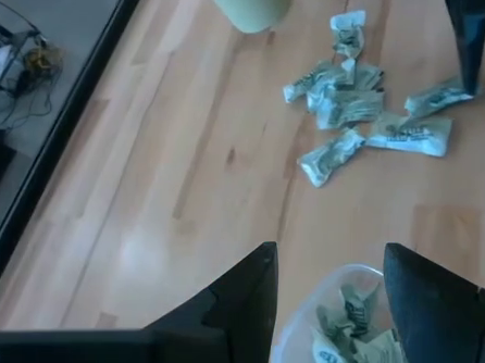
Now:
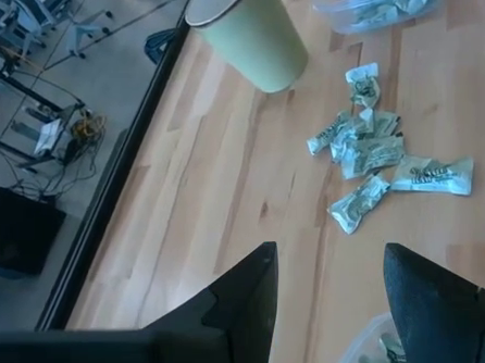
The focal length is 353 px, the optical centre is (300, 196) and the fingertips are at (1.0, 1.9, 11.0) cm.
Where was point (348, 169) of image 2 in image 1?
[323, 119]
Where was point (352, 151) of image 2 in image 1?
[329, 102]
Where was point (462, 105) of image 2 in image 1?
[448, 64]
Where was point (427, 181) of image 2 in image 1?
[402, 139]
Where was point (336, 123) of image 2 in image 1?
[315, 71]
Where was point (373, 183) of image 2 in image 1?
[348, 136]
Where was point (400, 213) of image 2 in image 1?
[372, 170]
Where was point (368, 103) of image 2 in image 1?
[350, 54]
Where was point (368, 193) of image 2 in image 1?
[341, 147]
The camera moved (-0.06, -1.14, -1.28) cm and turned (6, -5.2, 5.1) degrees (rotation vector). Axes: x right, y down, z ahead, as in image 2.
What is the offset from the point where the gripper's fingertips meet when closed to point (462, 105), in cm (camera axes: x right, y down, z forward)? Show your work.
Same point in image 1: (448, 64)
Lens distortion: small
With the camera's turn undone = (448, 64) rotated by (-6, 5.2, -5.1) degrees = (470, 86)
Disparity in y = 86 − 105 = -19 px
Pixels from centre = 86 − 196 = -110 px
Depth = (focal length × move down − pixels from centre × move ahead) / disparity = (353 × (-1.14) − (-110) × (-1.28)) / (-19) = (-402.42 − 140.8) / (-19) = -543.22 / (-19) = 28.6 cm
Right of the camera ≈ 13.3 cm
Down from the camera ≈ -7.4 cm
Offset = (right, down, depth) − fingertips = (13.3, -7.4, 28.6) − (1.0, 1.9, 11.0) = (12.3, -9.3, 17.6) cm
If I closed now, would that point be between the fingertips? no
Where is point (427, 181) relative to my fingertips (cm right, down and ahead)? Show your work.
Same point in image 1: (402, 139)
Lens distortion: small
With the camera's turn undone = (402, 139) rotated by (-6, 5.2, -5.1) degrees = (432, 165)
Disparity in y = 165 − 181 = -16 px
Pixels from centre = 165 − 196 = -31 px
Depth = (focal length × move down − pixels from centre × move ahead) / disparity = (353 × (-1.14) − (-31) × (-1.28)) / (-16) = (-402.42 − 39.68) / (-16) = -442.1 / (-16) = 27.6 cm
Right of the camera = (x − centre x) × depth / focal length = (427 − 300) × 27.6 / 353 = 9.9 cm
Down from the camera = (y − centre y) × depth / focal length = (181 − 196) × 27.6 / 353 = -1.2 cm
Offset = (right, down, depth) − fingertips = (9.9, -1.2, 27.6) − (1.0, 1.9, 11.0) = (8.9, -3.1, 16.6) cm
If I closed now, would that point be between the fingertips? no
